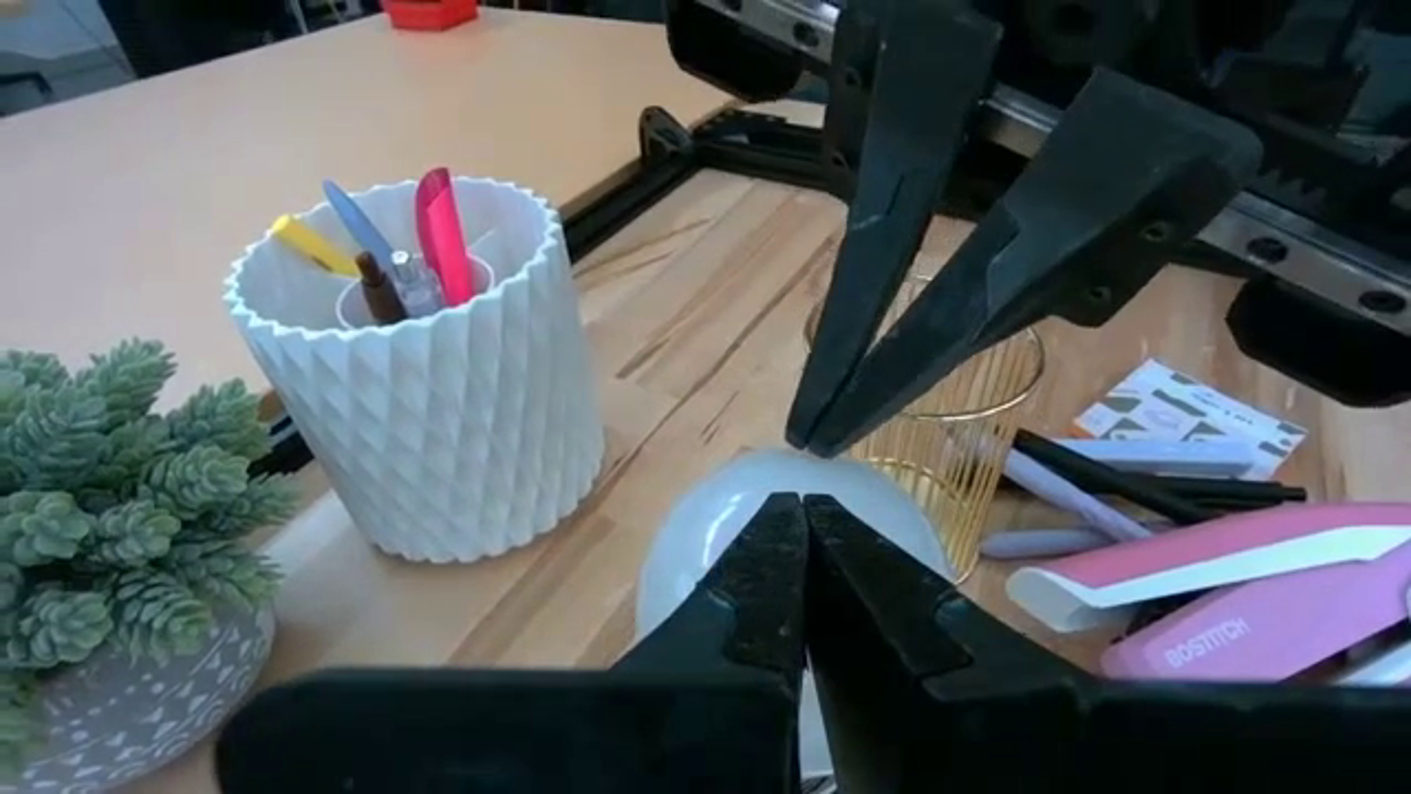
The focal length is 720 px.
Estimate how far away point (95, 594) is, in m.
0.181
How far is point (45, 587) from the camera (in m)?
0.182
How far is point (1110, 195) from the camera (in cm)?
11.7
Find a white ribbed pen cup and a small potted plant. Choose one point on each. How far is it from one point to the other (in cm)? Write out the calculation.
White ribbed pen cup: pixel (444, 400), depth ≈ 24.3 cm
Small potted plant: pixel (135, 581), depth ≈ 19.1 cm
Gap across the image ≈ 8.2 cm
Depth gap = 24.3 − 19.1 = 5.2 cm
Total distance = √(gap across the image² + depth gap²) = √(8.2² + 5.2²) = 9.7 cm
